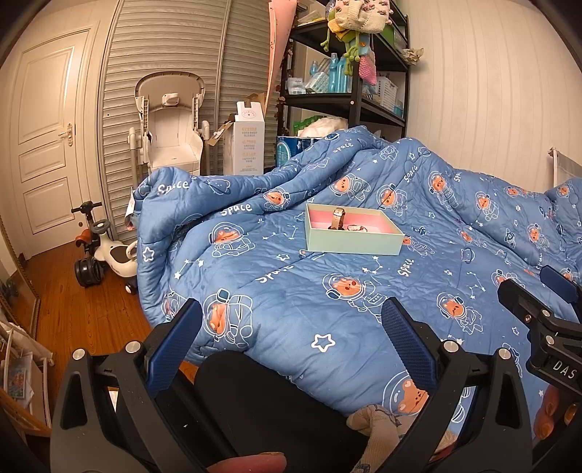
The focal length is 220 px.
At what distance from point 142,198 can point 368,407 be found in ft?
1.793

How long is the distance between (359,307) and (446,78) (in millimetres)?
1660

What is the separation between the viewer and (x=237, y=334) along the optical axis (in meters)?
0.268

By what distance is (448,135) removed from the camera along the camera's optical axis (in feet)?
3.676

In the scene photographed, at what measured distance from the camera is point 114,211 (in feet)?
3.796

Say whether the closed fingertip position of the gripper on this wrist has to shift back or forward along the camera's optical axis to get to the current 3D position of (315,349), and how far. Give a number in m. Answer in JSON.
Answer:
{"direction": "forward", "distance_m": 0.093}

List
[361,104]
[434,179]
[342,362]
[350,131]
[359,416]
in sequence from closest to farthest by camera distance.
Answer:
[359,416] < [342,362] < [434,179] < [350,131] < [361,104]

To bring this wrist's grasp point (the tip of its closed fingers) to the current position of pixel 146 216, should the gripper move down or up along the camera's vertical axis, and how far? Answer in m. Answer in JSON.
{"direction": "up", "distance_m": 0.071}

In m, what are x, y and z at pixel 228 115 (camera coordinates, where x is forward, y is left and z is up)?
(1.515, 0.478, 0.931)

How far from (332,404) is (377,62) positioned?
178.5 cm

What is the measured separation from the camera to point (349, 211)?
0.544 metres

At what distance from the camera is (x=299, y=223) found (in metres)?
0.530

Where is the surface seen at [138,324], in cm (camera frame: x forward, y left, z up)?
(82.1, 72.1, -42.5)

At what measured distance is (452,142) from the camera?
1.121m

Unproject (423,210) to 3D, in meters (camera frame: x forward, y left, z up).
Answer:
(0.597, -0.408, 0.074)

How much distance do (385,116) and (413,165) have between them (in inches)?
25.86

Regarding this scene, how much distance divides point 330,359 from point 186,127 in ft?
5.016

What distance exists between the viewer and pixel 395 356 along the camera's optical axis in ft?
0.676

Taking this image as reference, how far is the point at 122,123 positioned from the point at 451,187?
169.8cm

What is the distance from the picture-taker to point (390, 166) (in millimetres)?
590

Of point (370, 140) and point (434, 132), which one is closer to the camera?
point (370, 140)

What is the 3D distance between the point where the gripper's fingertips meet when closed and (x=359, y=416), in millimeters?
145

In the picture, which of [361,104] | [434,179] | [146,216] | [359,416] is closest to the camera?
[359,416]

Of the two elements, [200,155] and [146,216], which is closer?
[146,216]

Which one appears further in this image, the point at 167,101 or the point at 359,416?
the point at 167,101

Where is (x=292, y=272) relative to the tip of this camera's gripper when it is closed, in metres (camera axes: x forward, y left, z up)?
(0.223, -0.004, -0.025)

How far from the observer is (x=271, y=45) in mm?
769
